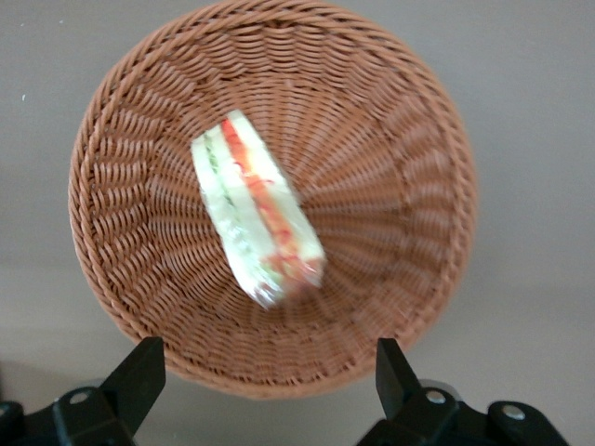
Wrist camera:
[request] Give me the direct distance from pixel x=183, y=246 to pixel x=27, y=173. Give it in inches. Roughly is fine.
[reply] Around 6in.
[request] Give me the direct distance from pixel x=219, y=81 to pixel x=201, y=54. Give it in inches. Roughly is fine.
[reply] Around 1in.
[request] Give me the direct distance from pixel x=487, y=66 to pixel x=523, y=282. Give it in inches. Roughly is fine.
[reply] Around 7in.
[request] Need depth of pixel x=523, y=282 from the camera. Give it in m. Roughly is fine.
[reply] Around 0.32m.
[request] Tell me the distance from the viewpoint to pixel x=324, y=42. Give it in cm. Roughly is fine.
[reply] Around 25cm.
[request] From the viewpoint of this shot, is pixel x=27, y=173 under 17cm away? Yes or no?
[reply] No.
